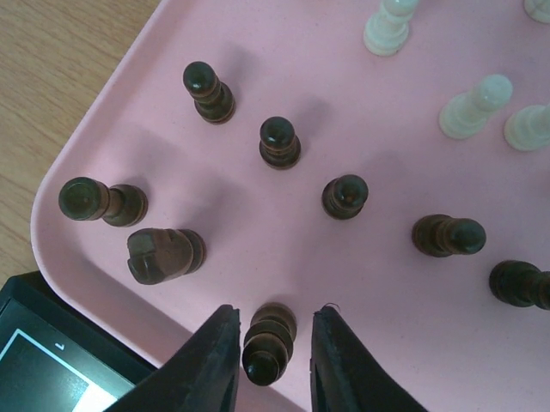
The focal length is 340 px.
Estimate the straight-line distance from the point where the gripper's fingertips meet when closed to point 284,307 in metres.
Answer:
0.029

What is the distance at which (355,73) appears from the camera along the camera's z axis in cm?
13.0

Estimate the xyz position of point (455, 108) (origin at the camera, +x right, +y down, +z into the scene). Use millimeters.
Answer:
(64, -34, 118)

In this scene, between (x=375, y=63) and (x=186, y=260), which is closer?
(x=186, y=260)

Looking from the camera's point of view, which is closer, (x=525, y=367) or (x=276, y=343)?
(x=276, y=343)

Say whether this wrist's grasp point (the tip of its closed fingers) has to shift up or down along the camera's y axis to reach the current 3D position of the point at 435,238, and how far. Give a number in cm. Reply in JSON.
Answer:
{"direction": "up", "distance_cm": 2.3}

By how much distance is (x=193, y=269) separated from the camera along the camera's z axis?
0.400ft

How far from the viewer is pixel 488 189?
0.124 m

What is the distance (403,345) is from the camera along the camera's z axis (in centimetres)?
12.1

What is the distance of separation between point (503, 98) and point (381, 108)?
4.0 cm

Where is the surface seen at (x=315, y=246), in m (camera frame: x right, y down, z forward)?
(0.015, 0.015, 0.126)

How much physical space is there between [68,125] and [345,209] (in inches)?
4.67

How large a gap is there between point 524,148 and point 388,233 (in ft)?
0.191

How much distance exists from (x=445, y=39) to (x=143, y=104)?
4.78 inches

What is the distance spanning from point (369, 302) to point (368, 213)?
0.033 m

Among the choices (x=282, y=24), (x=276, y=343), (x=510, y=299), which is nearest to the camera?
(x=276, y=343)

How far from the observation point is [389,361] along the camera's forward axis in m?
0.121

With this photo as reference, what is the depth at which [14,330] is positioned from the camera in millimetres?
118

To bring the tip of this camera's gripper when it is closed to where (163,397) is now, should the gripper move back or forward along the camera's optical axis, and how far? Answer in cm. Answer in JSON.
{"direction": "back", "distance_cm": 4.5}

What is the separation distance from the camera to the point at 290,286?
0.126m

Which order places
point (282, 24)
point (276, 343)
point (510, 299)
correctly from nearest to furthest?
1. point (276, 343)
2. point (510, 299)
3. point (282, 24)

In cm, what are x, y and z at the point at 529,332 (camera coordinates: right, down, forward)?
(9.1, 4.6, 11.9)

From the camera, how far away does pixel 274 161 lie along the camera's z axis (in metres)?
0.122

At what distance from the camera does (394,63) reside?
0.426ft

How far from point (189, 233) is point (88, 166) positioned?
0.050 metres

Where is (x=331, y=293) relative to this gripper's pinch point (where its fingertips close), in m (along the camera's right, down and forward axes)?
(0.020, -0.001, 0.029)
